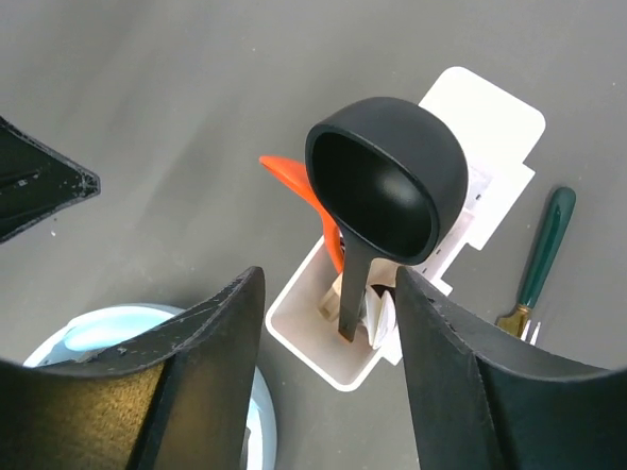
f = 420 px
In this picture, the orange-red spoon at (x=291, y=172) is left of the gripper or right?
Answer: left
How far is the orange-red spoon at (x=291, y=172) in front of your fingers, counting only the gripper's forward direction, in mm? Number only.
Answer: 31
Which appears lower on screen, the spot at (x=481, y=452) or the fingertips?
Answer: the spot at (x=481, y=452)
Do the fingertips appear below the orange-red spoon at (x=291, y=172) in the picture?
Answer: yes
